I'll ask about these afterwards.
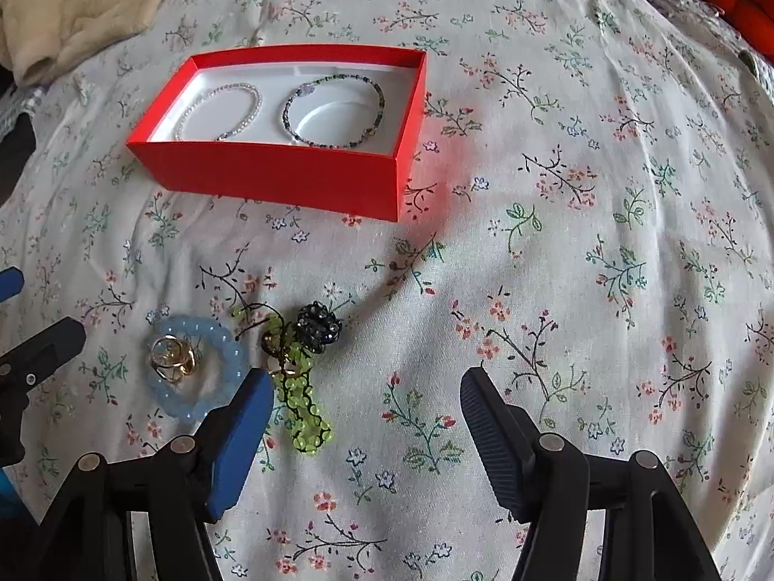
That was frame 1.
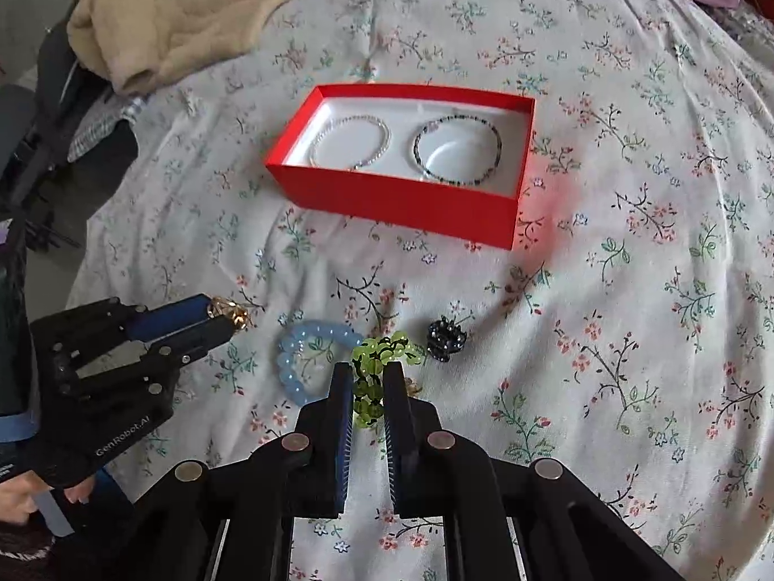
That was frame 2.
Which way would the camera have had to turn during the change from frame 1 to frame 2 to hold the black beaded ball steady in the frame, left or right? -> right
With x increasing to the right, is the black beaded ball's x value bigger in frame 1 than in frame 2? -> no
